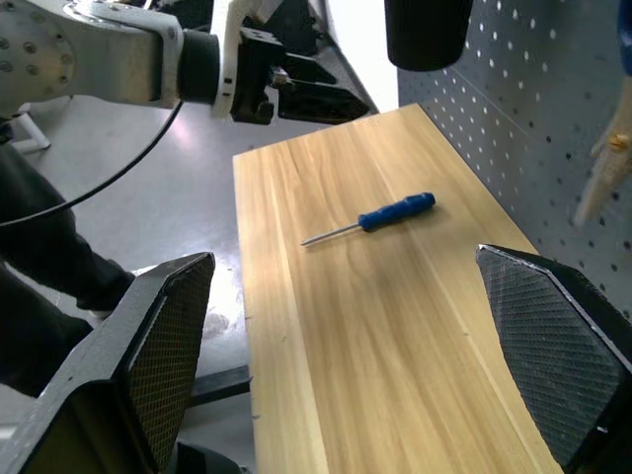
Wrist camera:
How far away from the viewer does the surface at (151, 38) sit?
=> 25.1 centimetres
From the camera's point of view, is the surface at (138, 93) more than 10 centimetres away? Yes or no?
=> yes
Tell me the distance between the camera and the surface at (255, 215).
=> 49.2 centimetres
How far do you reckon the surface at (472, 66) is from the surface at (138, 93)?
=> 31.5 centimetres
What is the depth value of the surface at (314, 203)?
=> 48.1 centimetres
